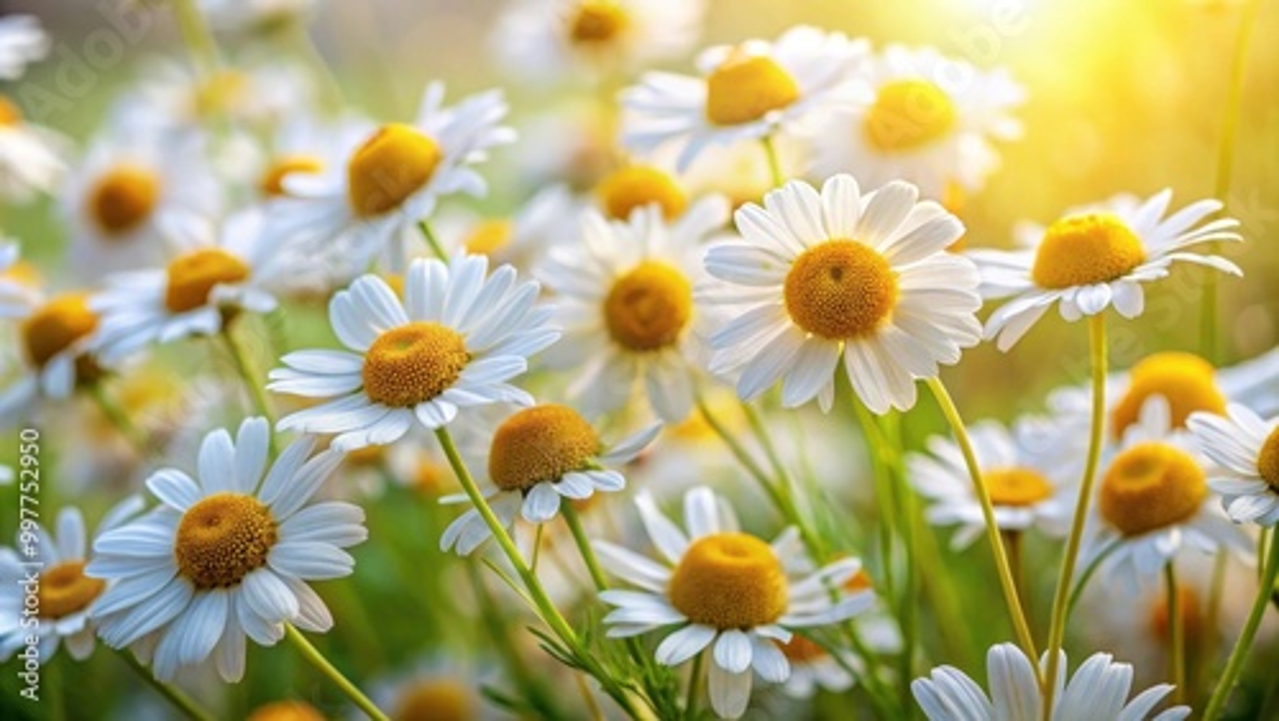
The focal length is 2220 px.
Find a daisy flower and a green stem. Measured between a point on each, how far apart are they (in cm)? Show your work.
Daisy flower: pixel (418, 351), depth ≈ 29.7 cm
Green stem: pixel (988, 517), depth ≈ 27.8 cm
Gap in the image plane ≈ 7.6 cm
Depth gap = 29.7 - 27.8 = 1.9 cm
Straight-line distance = √(gap in the image plane² + depth gap²) = √(7.6² + 1.9²) = 7.8 cm
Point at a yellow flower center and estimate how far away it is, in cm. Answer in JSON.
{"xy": [840, 290], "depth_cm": 28.5}
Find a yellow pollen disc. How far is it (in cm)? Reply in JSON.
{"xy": [1085, 251], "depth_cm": 29.6}
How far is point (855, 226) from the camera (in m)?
0.29
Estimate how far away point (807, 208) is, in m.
0.29
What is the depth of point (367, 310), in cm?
31.0
